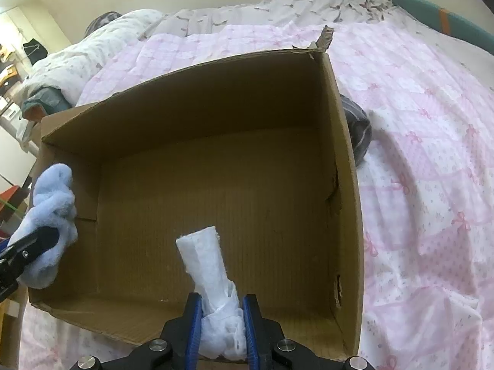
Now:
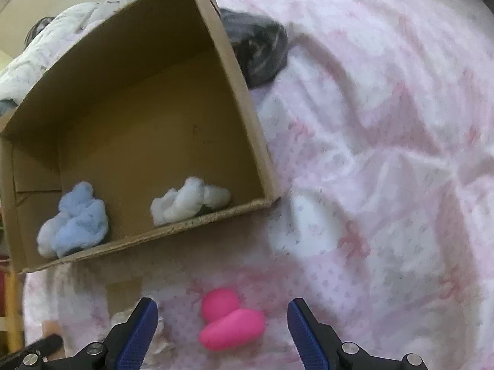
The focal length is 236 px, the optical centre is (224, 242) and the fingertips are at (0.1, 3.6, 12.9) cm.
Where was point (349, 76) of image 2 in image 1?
[419, 195]
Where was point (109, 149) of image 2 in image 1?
[165, 202]
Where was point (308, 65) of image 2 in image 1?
[382, 168]
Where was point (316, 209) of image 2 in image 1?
[367, 338]
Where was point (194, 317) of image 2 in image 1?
out of view
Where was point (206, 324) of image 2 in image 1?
out of view
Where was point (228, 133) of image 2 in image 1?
[302, 232]
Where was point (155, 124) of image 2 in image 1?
[225, 192]
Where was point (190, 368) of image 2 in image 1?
out of view
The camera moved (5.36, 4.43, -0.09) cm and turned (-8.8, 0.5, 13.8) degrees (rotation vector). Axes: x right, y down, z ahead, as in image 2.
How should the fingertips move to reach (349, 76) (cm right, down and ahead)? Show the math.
Match in image 1: (419, 195)
Lens distortion: too large to triangulate
Depth ≈ 16.5 cm
Right of the camera ≈ 12.4 cm
Down from the camera ≈ -16.5 cm
Offset = (right, down, depth) − fingertips = (12.4, -16.5, 16.5) − (0.1, 3.6, 12.9) = (12.3, -20.1, 3.6) cm
Between the fingers? no
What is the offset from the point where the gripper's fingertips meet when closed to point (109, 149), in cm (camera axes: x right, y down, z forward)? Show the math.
Match in image 1: (165, 202)
Lens distortion: too large to triangulate
Depth ≈ 23.3 cm
Right of the camera ≈ -13.2 cm
Down from the camera ≈ -10.6 cm
Offset = (right, down, depth) − fingertips = (-13.2, -10.6, 23.3) − (0.1, 3.6, 12.9) = (-13.3, -14.2, 10.4) cm
Between the fingers? no
